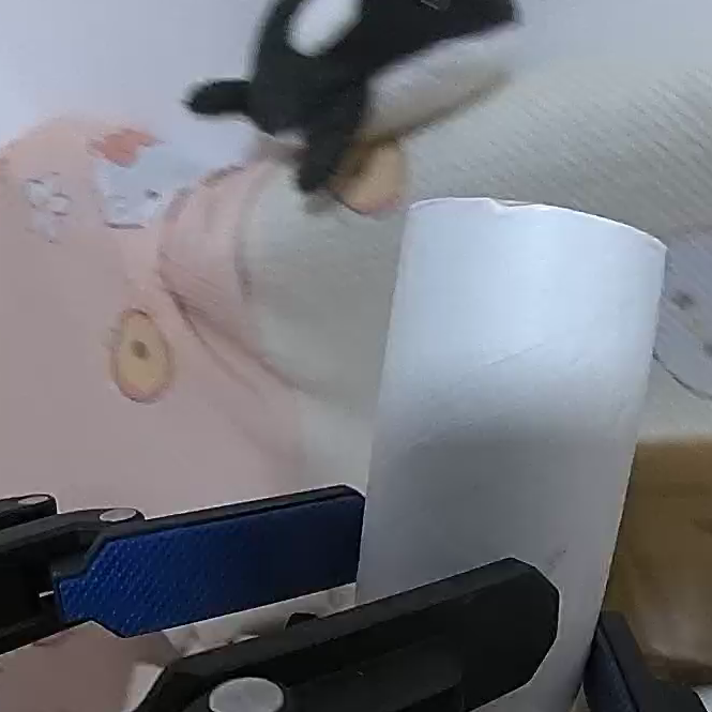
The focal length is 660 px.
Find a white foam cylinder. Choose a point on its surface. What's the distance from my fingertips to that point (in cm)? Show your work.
Where the fingertips would meet: pixel (456, 627), depth ≈ 12.9 cm
White foam cylinder: pixel (520, 331), depth ≈ 10.2 cm
Ahead = object depth - fingertip depth = 10.2 - 12.9 = -2.7 cm
Right of the fingertips ≈ 1.0 cm
Down from the fingertips ≈ -5.5 cm
Distance = √(ahead² + right² + down²) = √((-2.7)² + 1.0² + (-5.5)²) = 6.2 cm
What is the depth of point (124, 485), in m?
0.478
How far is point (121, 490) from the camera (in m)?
0.477
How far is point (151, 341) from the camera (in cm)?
47.6
